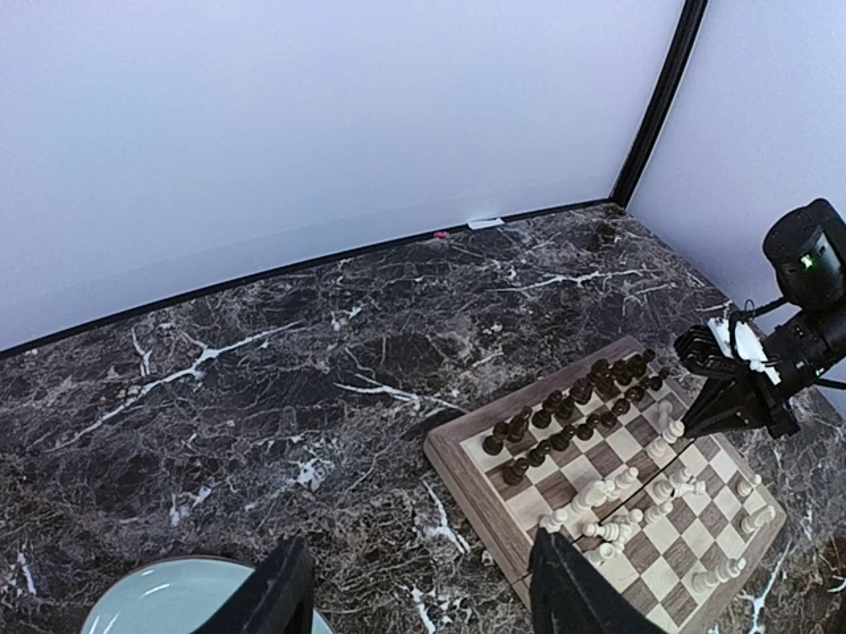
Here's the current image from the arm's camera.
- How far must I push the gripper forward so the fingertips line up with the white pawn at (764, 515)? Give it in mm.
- 147 millimeters.
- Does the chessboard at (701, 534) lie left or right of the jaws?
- Right.
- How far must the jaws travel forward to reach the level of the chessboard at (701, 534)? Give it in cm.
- 15.3 centimeters.
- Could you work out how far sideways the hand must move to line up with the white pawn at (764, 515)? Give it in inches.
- 13.0 inches right.
